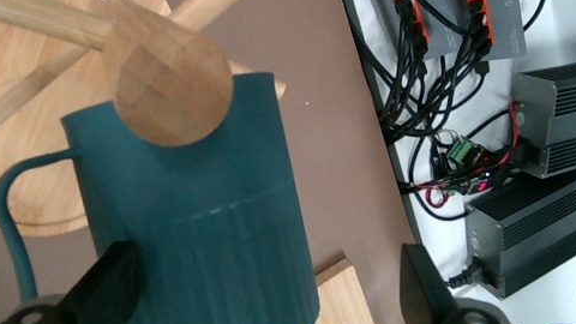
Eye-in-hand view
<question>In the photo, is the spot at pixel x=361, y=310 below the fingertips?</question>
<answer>Yes.</answer>
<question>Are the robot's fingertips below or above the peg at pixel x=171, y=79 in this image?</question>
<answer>Below.</answer>
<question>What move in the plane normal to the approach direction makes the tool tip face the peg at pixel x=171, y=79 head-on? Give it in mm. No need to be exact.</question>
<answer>Left: 15 millimetres and up: 72 millimetres.</answer>
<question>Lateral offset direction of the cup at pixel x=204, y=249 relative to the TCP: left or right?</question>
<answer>Left.</answer>
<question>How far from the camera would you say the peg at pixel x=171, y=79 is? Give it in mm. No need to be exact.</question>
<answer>About 92 millimetres.</answer>
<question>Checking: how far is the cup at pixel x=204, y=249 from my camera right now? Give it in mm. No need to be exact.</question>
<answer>About 142 millimetres.</answer>
